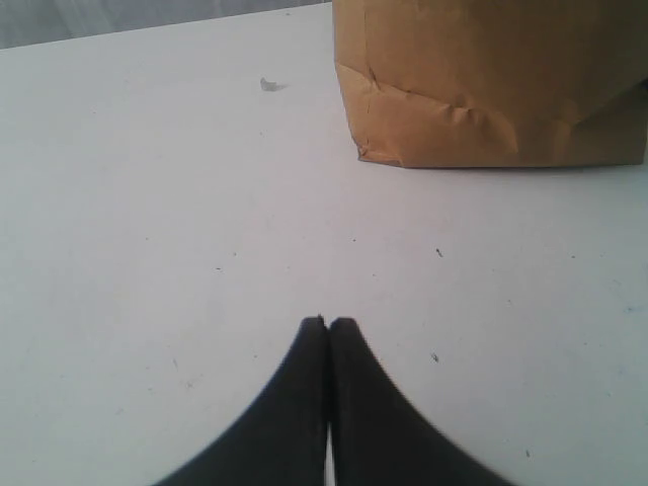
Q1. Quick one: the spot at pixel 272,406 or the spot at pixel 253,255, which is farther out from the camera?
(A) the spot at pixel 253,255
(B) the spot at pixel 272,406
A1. (A)

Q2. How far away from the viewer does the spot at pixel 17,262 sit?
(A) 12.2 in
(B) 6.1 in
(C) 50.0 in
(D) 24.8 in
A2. (A)

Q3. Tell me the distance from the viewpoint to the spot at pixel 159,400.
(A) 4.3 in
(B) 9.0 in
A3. (B)

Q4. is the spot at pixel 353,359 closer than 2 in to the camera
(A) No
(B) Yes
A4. (A)

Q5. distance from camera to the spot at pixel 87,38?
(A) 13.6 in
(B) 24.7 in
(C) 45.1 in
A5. (B)

